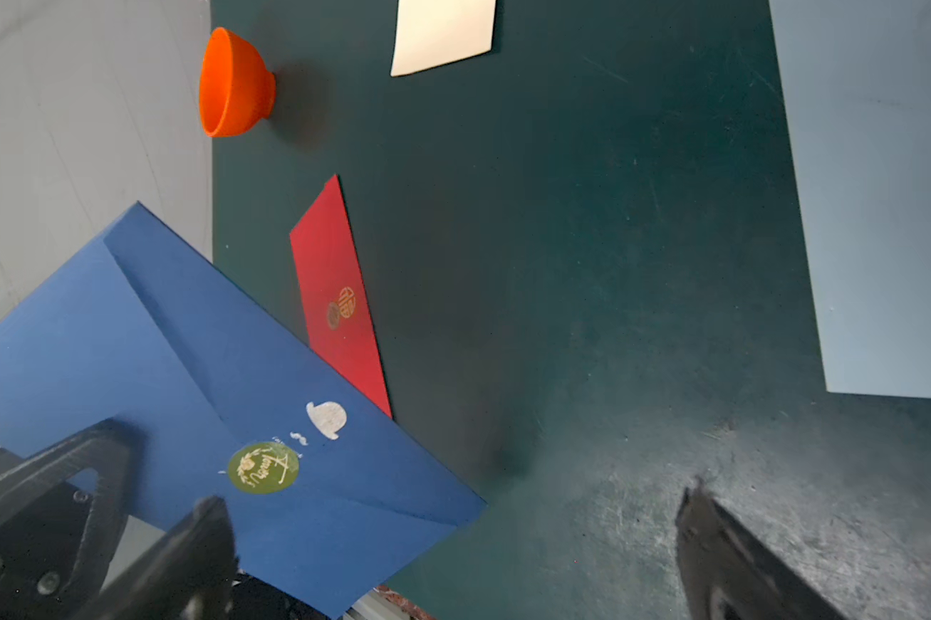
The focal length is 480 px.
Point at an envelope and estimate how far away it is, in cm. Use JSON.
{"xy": [137, 338], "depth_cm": 18.0}
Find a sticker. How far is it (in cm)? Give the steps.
Location: (265, 465)
Edge pixels: (229, 474), (299, 462)
Size in the image = sqrt((299 - 229)^2 + (474 - 462)^2) = 71 px
Actual size ≈ 3.0 cm
Depth = focal length * actual size / size in the image = 480 * 3.0 / 71 = 20.3 cm
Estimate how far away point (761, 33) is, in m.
0.194
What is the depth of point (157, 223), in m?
0.168
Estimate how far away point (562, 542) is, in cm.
25.5
